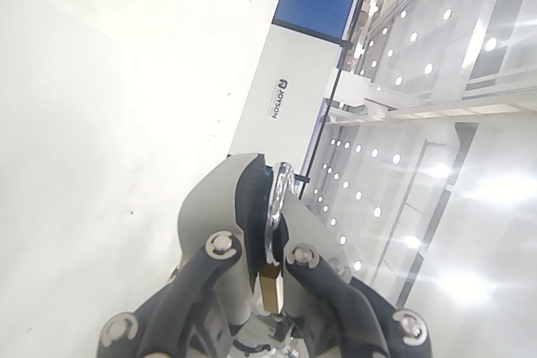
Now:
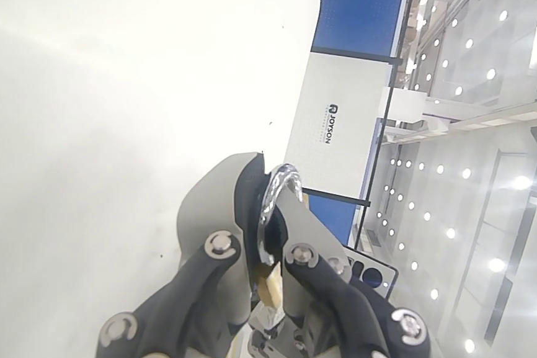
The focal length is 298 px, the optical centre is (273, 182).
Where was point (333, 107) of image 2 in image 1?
[283, 82]
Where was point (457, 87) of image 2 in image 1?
[398, 77]
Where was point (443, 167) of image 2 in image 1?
[377, 151]
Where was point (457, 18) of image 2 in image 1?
[406, 10]
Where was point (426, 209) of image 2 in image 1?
[358, 189]
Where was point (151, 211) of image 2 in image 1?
[124, 173]
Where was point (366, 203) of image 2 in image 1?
[305, 179]
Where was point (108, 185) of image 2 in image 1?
[93, 145]
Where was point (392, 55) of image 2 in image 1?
[343, 38]
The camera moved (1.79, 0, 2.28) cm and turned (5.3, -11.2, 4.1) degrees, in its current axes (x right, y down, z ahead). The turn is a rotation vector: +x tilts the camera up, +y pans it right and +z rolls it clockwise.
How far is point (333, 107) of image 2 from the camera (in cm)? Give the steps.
Same point in image 1: (283, 82)
Lens distortion: small
Without the rotation = (283, 82) rotated by (-5.3, 11.2, -4.1) degrees = (335, 107)
Parallax in x = 335 - 333 = 2 px, too small to triangulate
Depth: about 294.7 cm
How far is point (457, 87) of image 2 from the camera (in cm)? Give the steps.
Same point in image 1: (398, 77)
Lens distortion: small
Without the rotation = (398, 77) rotated by (-5.3, 11.2, -4.1) degrees = (460, 86)
Parallax in x = 460 - 457 = 3 px, too small to triangulate
Depth: about 539.8 cm
